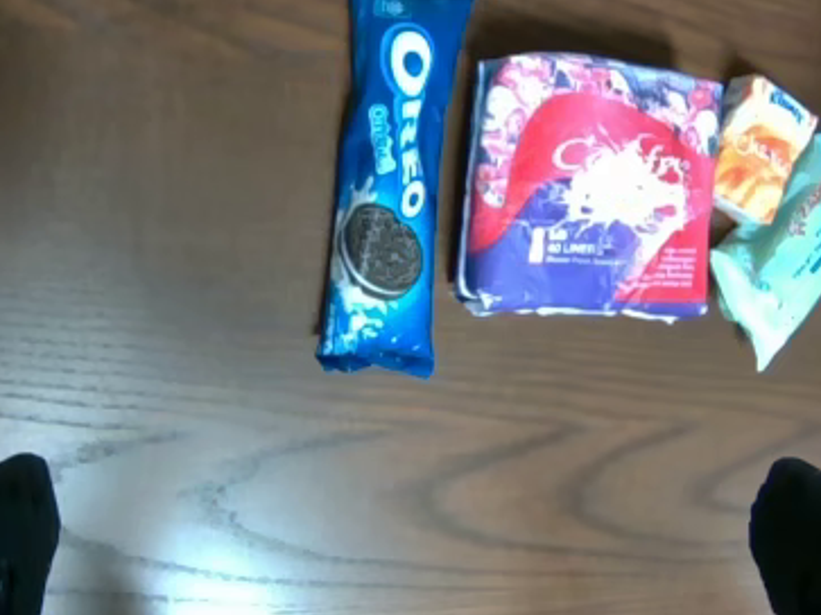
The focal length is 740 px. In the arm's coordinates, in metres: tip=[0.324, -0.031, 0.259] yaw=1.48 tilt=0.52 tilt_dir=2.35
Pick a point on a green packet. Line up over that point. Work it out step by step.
Green packet: at (779, 263)
Spot straight below the gripper: (201, 272)
Offset right in the picture ≈ 0.313 m
Offset up in the picture ≈ 0.002 m
Picture right, in the arm's axes = (cos(yaw), sin(yaw)) = (cos(1.48), sin(1.48)) = (0.091, 0.996)
Picture up, in the arm's axes = (-sin(yaw), cos(yaw)) = (-0.996, 0.091)
Move = offset right × picture right + offset up × picture up = 0.313 × (0.091, 0.996) + 0.002 × (-0.996, 0.091) = (0.026, 0.312) m
Target = tip + move = (0.324, -0.031) + (0.026, 0.312) = (0.350, 0.281) m
Length of the move = √(0.026² + 0.312²) = 0.313 m
Lined up to begin with (within 0.02 m)? 0.313 ≥ 0.02, so no
